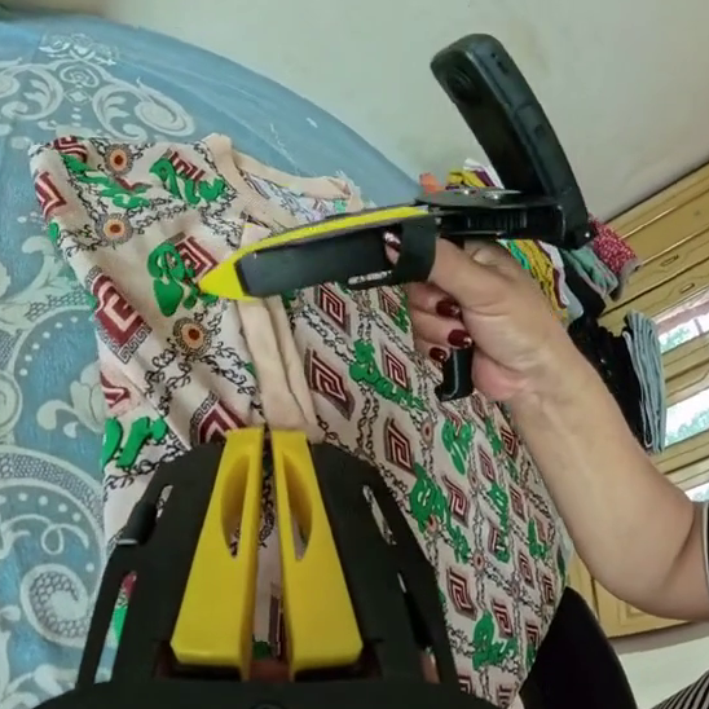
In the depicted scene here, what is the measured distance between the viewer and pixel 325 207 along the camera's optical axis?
0.47 metres

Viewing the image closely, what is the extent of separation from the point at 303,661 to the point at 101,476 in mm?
139

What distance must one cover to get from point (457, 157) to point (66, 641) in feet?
4.26

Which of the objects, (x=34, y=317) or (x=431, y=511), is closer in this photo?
(x=34, y=317)

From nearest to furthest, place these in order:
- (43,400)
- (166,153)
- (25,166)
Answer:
(43,400) < (25,166) < (166,153)

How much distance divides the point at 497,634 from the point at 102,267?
18.77 inches

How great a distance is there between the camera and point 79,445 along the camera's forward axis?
133 millimetres

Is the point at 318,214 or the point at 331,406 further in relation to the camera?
the point at 318,214

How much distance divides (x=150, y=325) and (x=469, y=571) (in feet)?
1.18

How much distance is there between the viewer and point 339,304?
0.36 metres

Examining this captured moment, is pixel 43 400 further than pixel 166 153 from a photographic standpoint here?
No

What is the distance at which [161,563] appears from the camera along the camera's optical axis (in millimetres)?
60

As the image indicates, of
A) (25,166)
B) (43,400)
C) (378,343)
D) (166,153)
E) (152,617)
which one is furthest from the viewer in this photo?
(378,343)

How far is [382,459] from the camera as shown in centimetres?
29.4

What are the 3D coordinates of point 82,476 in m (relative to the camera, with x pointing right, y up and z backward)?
(-0.123, -0.051, -0.127)

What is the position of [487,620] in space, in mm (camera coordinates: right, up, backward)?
(155, -259, -304)

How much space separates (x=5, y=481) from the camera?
98mm

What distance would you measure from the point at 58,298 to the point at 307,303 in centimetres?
20.1

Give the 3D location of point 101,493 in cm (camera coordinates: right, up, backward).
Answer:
(-11.5, -6.0, -13.0)

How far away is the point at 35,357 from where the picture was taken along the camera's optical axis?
5.33 inches

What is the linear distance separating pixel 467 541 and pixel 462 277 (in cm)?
29.1

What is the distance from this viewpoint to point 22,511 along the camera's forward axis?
9.8 centimetres

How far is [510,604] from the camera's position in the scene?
353mm
